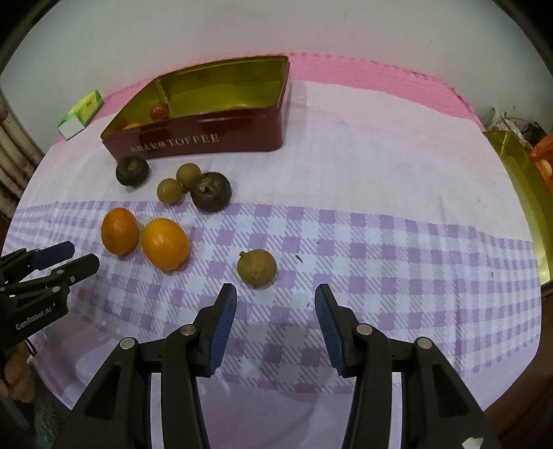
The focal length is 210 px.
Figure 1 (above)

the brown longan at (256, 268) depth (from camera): 0.13 metres.
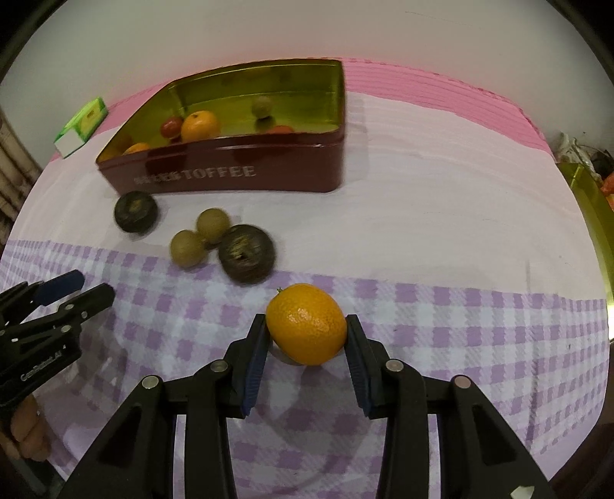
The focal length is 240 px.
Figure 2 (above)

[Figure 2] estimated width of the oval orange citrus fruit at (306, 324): 0.04 metres.
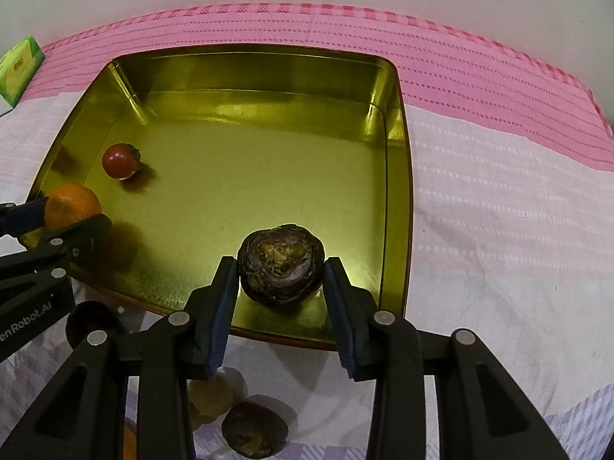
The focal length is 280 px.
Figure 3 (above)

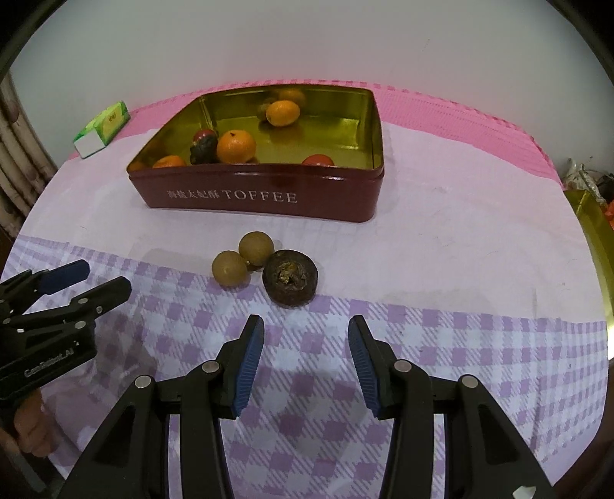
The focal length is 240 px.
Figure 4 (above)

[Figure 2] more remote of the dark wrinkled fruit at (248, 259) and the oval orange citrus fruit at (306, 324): The dark wrinkled fruit.
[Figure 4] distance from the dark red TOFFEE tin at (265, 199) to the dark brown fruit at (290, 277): 0.07 metres.
